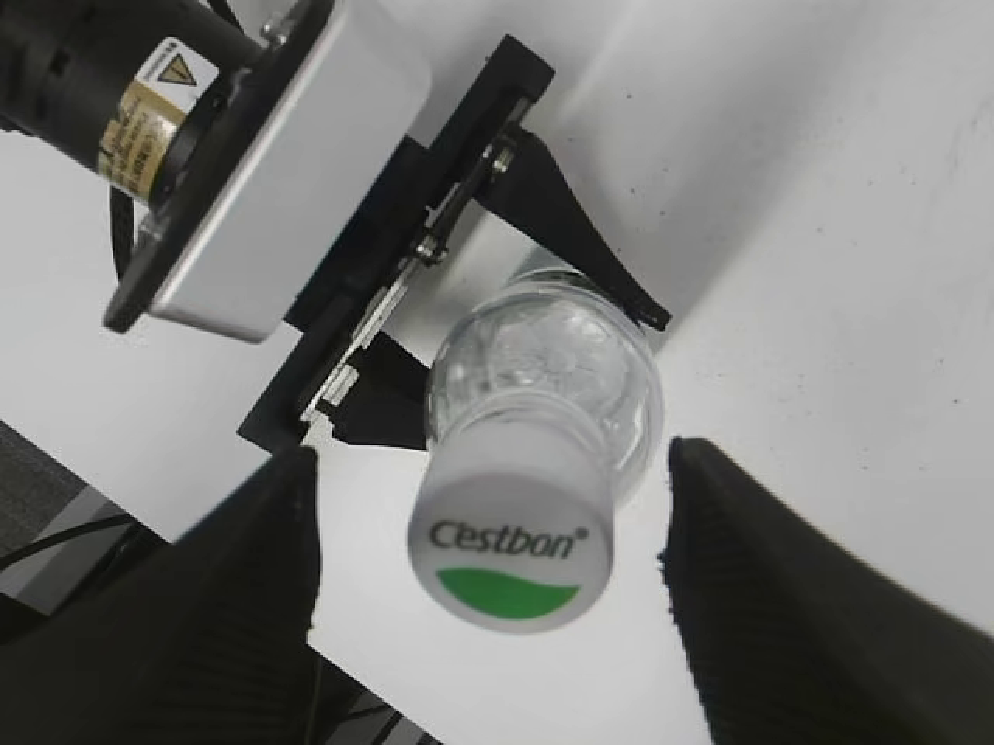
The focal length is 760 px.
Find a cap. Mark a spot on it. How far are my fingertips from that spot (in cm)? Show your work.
Where the fingertips would meet: pixel (493, 503), depth ~ 12.1 cm
Cap: pixel (508, 544), depth ~ 11.3 cm
Ahead = object depth - fingertip depth = 11.3 - 12.1 = -0.8 cm
Right of the fingertips ~ 0.2 cm
Down from the fingertips ~ 0.4 cm
Total distance = sqrt(ahead**2 + right**2 + down**2) = sqrt((-0.8)**2 + 0.2**2 + 0.4**2) = 0.9 cm
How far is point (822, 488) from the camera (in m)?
0.286
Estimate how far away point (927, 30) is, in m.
0.246
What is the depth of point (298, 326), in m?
0.222
